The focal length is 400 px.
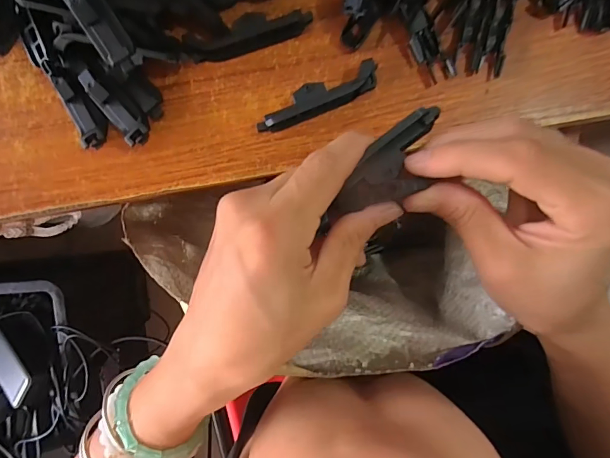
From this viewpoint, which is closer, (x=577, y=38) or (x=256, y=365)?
(x=256, y=365)

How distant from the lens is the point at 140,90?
0.783 ft

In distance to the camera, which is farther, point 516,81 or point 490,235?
point 516,81

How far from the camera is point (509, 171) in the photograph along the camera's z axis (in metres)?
0.15

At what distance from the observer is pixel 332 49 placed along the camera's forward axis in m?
0.25

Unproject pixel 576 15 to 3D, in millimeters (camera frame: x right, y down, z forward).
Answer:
(158, -125, 246)

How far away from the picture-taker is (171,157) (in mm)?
250

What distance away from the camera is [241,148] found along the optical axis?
25.1 centimetres

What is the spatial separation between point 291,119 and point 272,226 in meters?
0.12

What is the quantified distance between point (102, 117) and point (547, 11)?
27.5cm

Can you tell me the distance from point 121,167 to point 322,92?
0.14 metres

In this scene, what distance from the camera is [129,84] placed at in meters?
0.24

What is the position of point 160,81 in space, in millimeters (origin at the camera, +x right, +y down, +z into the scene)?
(-91, -92, 245)

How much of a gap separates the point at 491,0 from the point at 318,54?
0.10 m

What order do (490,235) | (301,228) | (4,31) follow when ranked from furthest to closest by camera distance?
(4,31), (490,235), (301,228)

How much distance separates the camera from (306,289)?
0.526 feet

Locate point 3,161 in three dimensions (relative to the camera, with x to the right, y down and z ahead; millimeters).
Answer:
(-195, -43, 247)

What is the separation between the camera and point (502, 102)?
25.1 cm

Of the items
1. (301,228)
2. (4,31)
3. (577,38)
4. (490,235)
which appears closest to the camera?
(301,228)

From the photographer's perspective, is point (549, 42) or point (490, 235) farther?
point (549, 42)

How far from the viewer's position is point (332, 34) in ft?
0.81

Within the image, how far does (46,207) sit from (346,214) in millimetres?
199

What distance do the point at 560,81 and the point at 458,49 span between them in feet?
0.21
